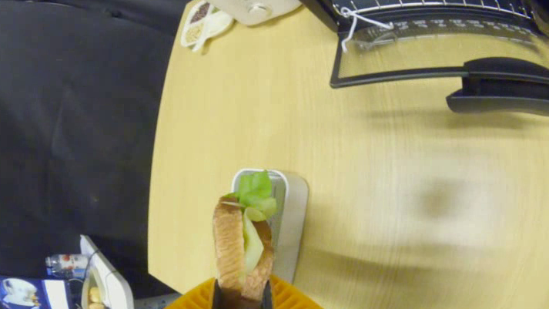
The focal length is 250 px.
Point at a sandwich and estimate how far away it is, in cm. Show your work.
Position in the image: (253, 261)
Edges: (215, 257), (272, 261)
Span in the image = sqrt((272 - 215)^2 + (261 - 257)^2) = 57 px
True span: about 3.2 cm
Distance = focal length * true span / span in the image = 250 * 3.2 / 57 = 14.0 cm
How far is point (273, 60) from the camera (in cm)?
31.8
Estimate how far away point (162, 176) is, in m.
0.484
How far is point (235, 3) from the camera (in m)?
0.264
